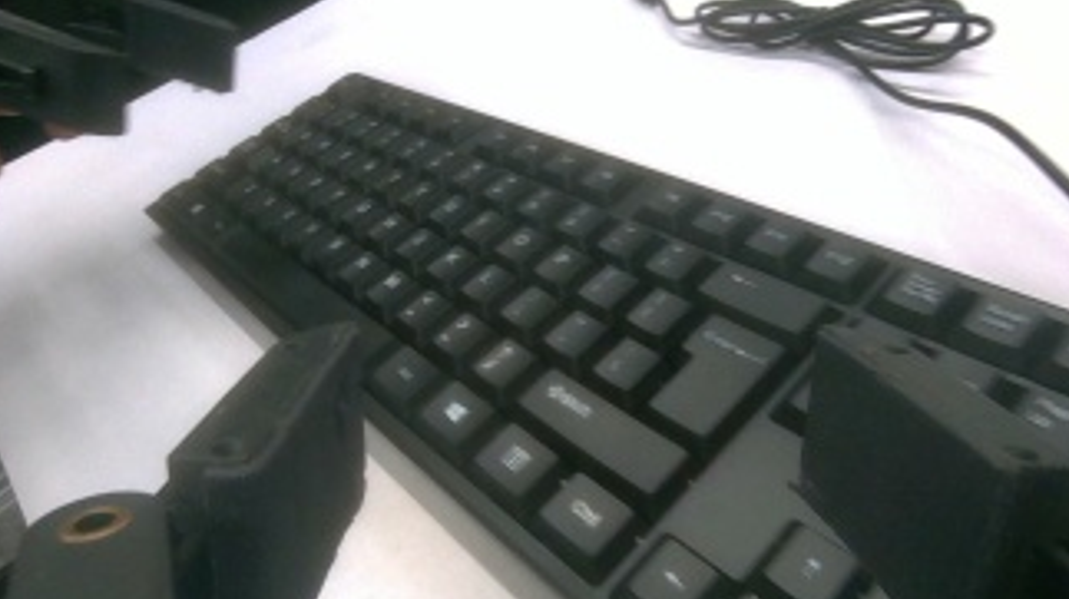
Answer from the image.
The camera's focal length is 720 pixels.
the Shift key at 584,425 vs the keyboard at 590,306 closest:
The Shift key
